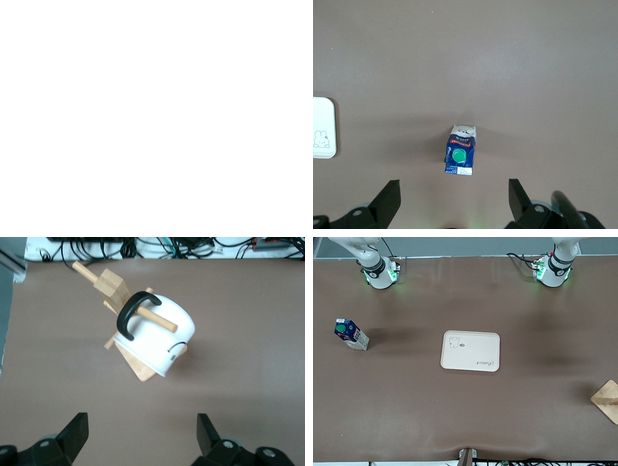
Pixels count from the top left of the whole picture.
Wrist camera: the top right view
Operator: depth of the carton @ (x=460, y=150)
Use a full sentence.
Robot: The distance between the lens and the carton @ (x=460, y=150) is 44.5 cm.
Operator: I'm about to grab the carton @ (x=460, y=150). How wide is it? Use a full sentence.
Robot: The estimated width of the carton @ (x=460, y=150) is 7.0 cm.
